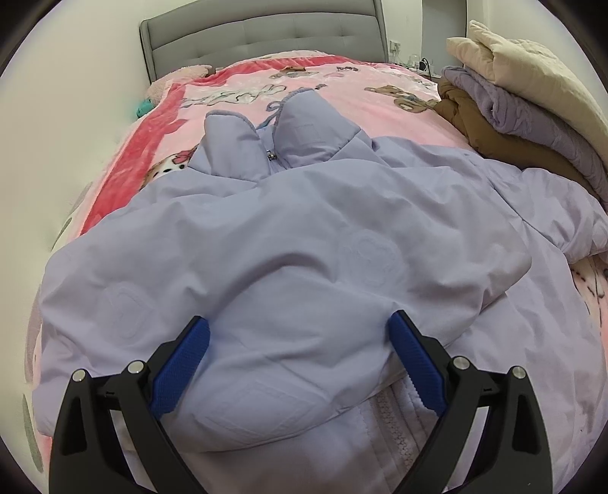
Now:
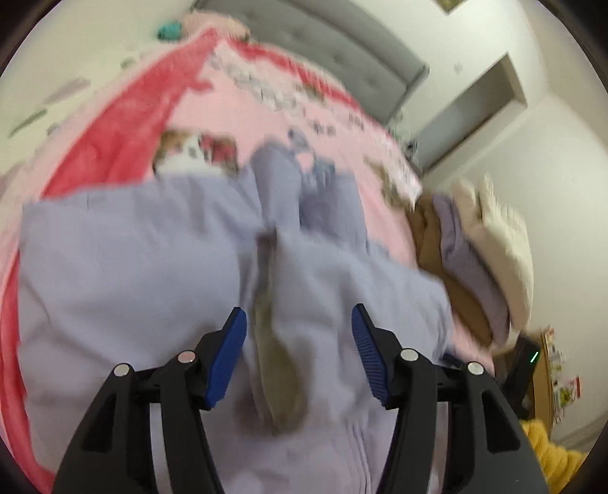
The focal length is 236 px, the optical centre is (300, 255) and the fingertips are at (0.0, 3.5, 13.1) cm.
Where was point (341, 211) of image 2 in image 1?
[301, 119]
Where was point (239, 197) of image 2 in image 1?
[192, 172]
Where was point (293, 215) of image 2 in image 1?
[244, 157]
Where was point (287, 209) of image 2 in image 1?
[232, 155]
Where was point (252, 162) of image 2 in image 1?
[201, 141]
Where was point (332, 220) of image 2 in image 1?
[297, 133]
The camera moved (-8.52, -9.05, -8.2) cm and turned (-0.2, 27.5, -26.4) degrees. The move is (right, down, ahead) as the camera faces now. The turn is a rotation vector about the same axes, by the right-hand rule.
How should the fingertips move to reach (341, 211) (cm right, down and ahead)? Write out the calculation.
In image 1: (301, 119)
Lens distortion: too large to triangulate
Depth by eye ≈ 28.7 cm
Right of the camera ≈ 5.1 cm
Down from the camera ≈ -5.5 cm
From the fingertips = (right, down, depth) - fingertips = (5.1, -5.5, 28.7) - (0.0, 3.5, 13.1) = (5.1, -9.0, 15.6) cm
Between the fingers? no
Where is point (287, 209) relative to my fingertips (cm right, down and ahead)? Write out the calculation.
In image 1: (232, 155)
Lens distortion: too large to triangulate
Depth by eye ≈ 24.6 cm
Right of the camera = (x - centre x) * depth / focal length = (287 - 300) * 24.6 / 236 = -1.4 cm
Down from the camera = (y - centre y) * depth / focal length = (209 - 255) * 24.6 / 236 = -4.8 cm
From the fingertips = (right, down, depth) - fingertips = (-1.4, -4.8, 24.6) - (0.0, 3.5, 13.1) = (-1.4, -8.3, 11.5) cm
Between the fingers? no
